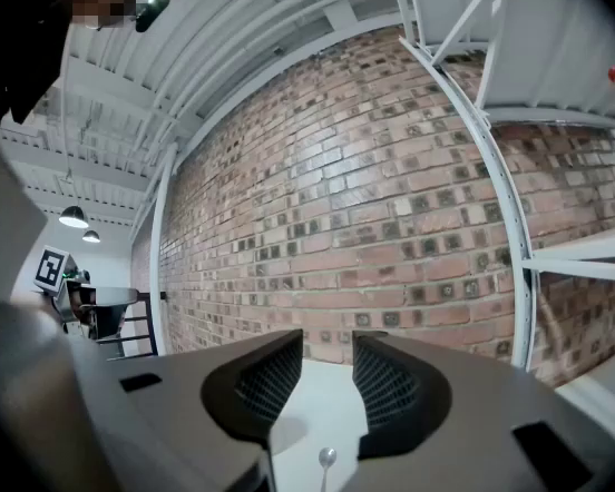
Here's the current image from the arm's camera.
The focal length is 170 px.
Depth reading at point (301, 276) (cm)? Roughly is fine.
Approximately 57cm.

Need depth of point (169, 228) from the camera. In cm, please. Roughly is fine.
Approximately 150cm.

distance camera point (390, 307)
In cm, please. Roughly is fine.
Approximately 41cm.

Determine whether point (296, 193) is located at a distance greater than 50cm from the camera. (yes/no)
Yes.

